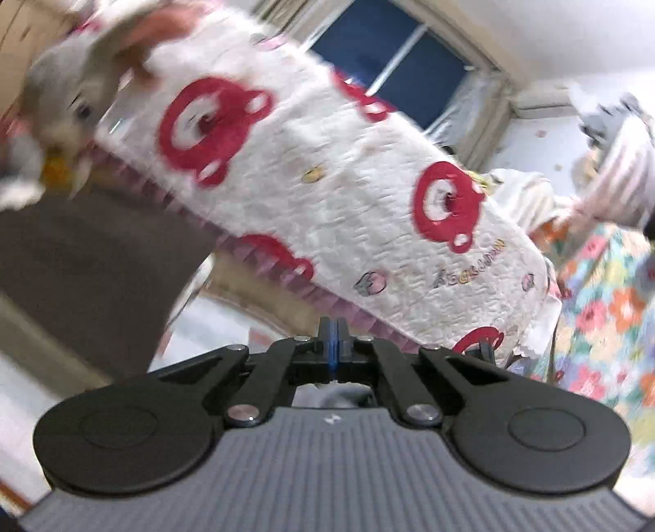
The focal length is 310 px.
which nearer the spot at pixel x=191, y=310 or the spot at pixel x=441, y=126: the spot at pixel x=191, y=310
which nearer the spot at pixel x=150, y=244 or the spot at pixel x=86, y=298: the spot at pixel x=86, y=298
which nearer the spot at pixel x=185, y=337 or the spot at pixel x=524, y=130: the spot at pixel x=185, y=337
